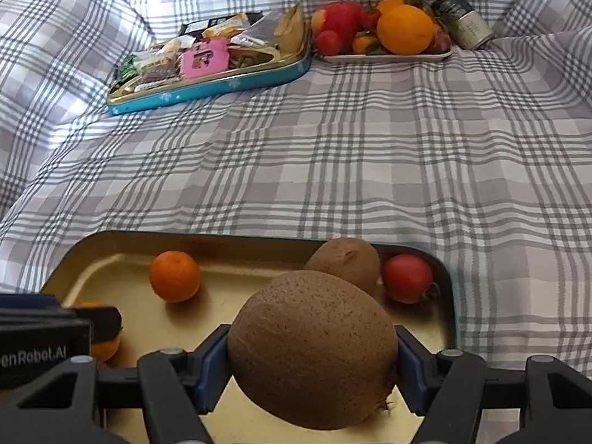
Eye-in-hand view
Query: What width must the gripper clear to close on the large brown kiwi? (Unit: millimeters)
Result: 50mm
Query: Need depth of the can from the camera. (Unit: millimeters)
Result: 522mm
